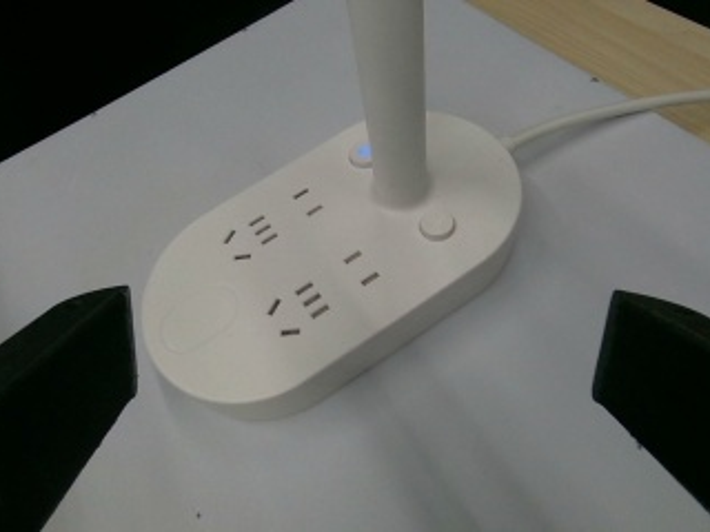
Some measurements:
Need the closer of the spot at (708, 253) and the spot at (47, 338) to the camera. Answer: The spot at (47, 338)
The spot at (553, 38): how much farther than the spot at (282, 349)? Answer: 133mm
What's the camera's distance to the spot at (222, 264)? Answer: 212mm
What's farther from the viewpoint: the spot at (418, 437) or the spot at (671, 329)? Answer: The spot at (418, 437)
